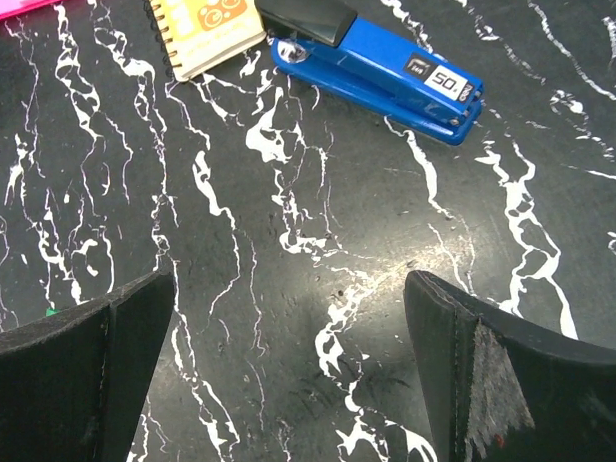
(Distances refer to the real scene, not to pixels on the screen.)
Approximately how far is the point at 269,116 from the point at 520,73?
166mm

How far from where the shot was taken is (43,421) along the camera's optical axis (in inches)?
2.87

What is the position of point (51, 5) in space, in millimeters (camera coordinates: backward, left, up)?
(-368, 241, 212)

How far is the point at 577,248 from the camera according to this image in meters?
0.215

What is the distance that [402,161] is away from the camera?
0.251m

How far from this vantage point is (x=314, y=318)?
9.67 inches

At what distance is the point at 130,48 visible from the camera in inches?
13.04

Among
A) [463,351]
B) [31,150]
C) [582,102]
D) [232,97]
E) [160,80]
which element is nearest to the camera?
[463,351]

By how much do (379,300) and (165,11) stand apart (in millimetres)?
280

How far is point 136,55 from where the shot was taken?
328 millimetres

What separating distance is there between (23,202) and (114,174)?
9.1 centimetres

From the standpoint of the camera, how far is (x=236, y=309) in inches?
10.24

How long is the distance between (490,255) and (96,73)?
34.2 cm

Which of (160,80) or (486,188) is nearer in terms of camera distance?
(486,188)

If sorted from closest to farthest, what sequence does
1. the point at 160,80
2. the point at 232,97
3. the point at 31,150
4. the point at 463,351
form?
1. the point at 463,351
2. the point at 232,97
3. the point at 160,80
4. the point at 31,150

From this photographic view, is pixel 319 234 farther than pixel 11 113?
No

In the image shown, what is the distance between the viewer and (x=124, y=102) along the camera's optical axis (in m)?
0.321

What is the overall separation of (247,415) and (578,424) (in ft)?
0.716

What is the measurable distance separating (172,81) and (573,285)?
31.0 centimetres

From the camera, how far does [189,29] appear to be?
0.304 m

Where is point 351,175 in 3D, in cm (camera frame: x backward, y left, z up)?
(-25.8, -2.9, 3.6)

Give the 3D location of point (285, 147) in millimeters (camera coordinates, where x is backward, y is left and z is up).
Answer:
(-274, 16, 58)

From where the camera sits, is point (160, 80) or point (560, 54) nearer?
point (560, 54)
